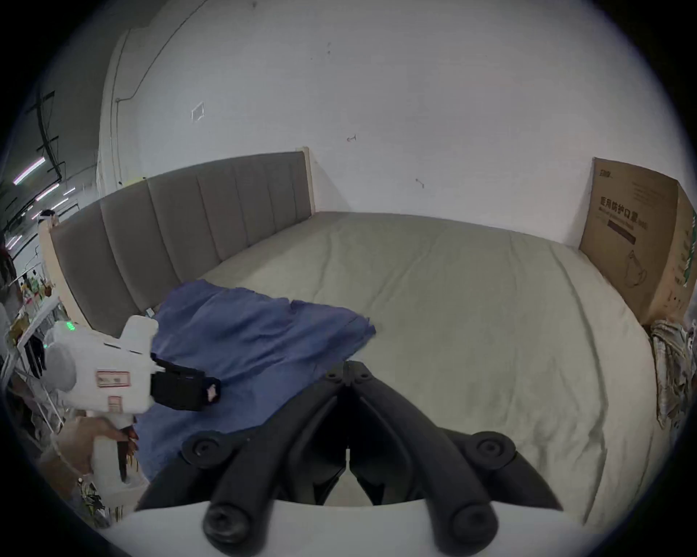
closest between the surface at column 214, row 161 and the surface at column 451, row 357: The surface at column 451, row 357
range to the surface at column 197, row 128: 1.146 meters
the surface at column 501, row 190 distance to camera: 0.706 meters
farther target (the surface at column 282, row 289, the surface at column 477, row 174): The surface at column 477, row 174
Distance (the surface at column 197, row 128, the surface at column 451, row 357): 2.214 meters
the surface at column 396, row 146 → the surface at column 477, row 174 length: 0.388 meters
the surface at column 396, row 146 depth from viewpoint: 0.810 meters
